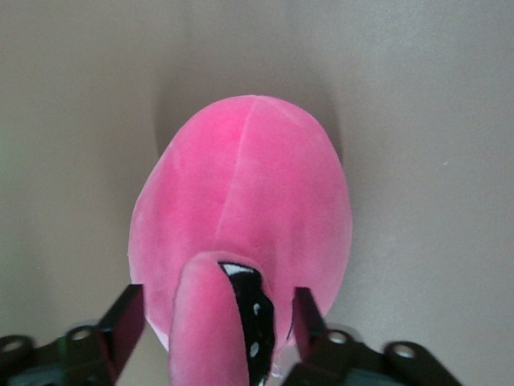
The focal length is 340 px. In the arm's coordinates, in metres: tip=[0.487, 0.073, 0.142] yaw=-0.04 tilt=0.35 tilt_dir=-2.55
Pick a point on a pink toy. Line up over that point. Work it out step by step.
Pink toy: at (241, 217)
Spot straight below the gripper: (269, 219)
Gap right in the picture ≈ 0.012 m (as if seen from straight overhead; perspective puts the point's pixel left of the landing spot)
Gap up in the picture ≈ 0.051 m
Picture right, in the arm's axes = (cos(yaw), sin(yaw)) = (cos(-0.04), sin(-0.04)) = (0.999, -0.040)
Picture up, in the arm's axes = (-sin(yaw), cos(yaw)) = (0.040, 0.999)
Move = gap right × picture right + gap up × picture up = 0.012 × (0.999, -0.040) + 0.051 × (0.040, 0.999) = (0.014, 0.050) m
Target = tip + move = (0.487, 0.073) + (0.014, 0.050) = (0.501, 0.123) m
Distance to move = √(0.014² + 0.050²) = 0.052 m
Lined up before the move (within 0.02 m)? 0.052 ≥ 0.02, so no
